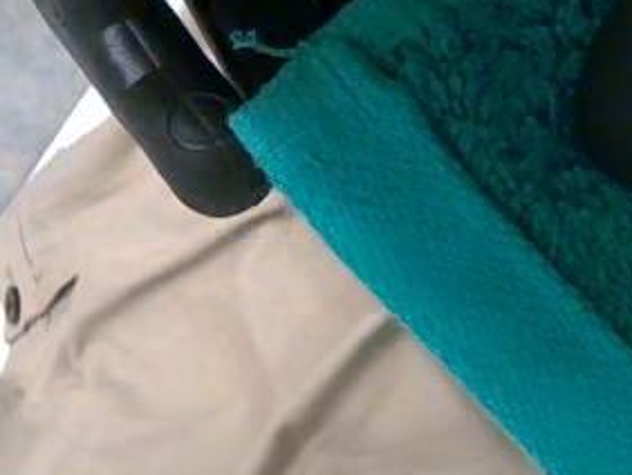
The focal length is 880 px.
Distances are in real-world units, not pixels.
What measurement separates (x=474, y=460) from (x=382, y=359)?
41 mm

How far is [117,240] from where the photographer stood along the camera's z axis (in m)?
0.351

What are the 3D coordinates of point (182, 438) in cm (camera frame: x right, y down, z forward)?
(-4.0, 6.2, 28.1)

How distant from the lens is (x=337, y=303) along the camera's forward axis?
0.863ft

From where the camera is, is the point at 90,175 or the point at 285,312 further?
the point at 90,175

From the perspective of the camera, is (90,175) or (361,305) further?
(90,175)

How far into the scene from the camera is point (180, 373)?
298 millimetres

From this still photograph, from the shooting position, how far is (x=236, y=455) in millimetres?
261

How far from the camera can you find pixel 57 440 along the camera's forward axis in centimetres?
31.6

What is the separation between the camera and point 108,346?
32.5 cm

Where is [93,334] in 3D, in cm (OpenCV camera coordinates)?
(-7.9, 3.5, 33.3)

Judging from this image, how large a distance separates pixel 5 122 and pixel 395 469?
0.439 meters

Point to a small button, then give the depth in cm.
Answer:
[12, 308], 42.9 cm

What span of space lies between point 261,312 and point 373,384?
58 mm

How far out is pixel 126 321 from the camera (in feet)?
1.065

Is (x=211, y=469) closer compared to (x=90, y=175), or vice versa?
(x=211, y=469)

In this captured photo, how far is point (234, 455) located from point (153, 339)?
2.59 inches

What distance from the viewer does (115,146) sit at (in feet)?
1.307
